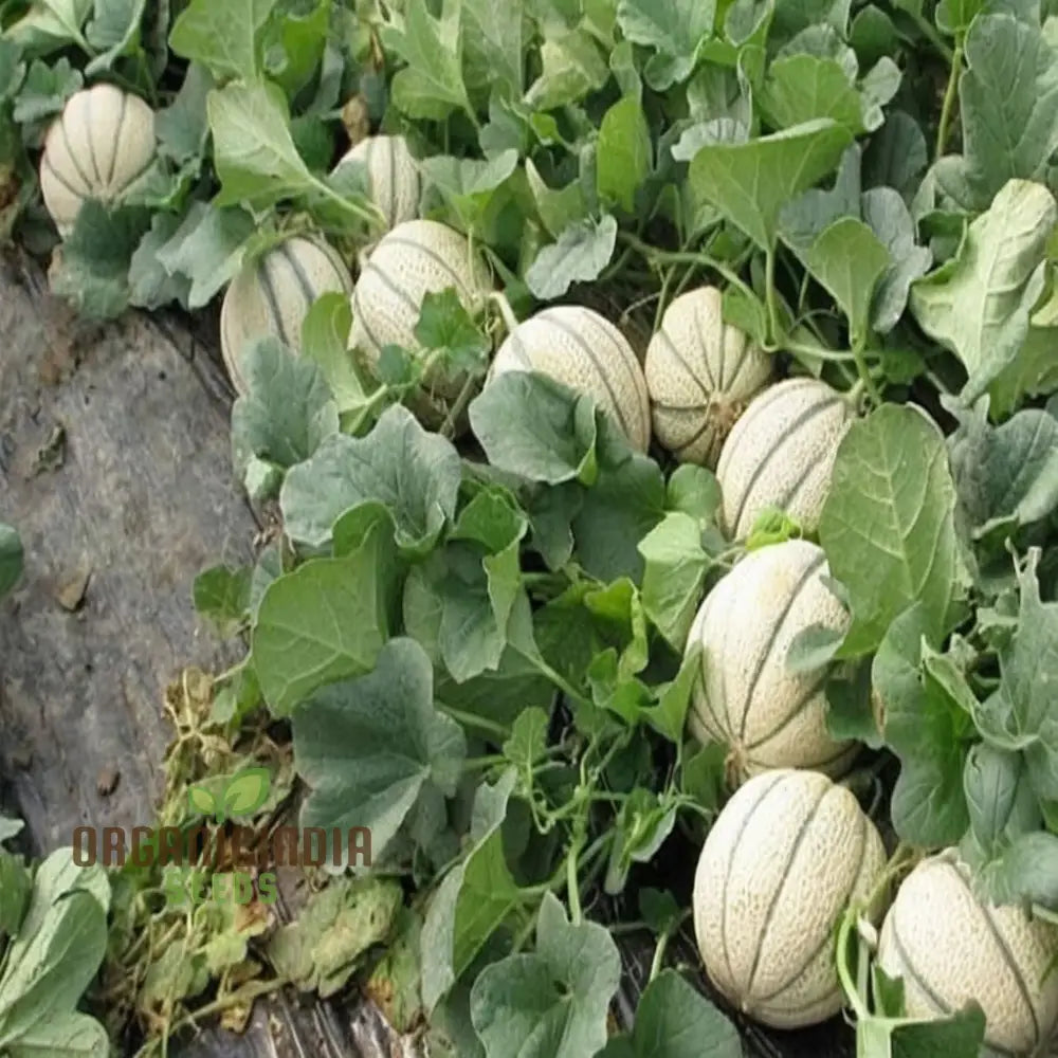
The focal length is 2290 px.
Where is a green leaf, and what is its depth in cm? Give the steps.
Position in the image: (891, 525)
Opposite edges: (870, 652), (891, 404)
Apparent span = sqrt((891 - 870)^2 + (652 - 404)^2) = 249 px
Physical span: about 16.6 cm
Distance = focal length * physical span / apparent span = 2290 * 16.6 / 249 = 152.7 cm
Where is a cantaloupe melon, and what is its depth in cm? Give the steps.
Position in the image: (782, 894)
Opposite edges: (759, 1019), (805, 771)
Apparent span = sqrt((805 - 759)^2 + (1019 - 771)^2) = 252 px
Physical span: about 16.9 cm
Distance = focal length * physical span / apparent span = 2290 * 16.9 / 252 = 153.6 cm
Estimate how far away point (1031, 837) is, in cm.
142.6
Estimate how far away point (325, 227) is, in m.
2.057
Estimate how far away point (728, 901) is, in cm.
153.9
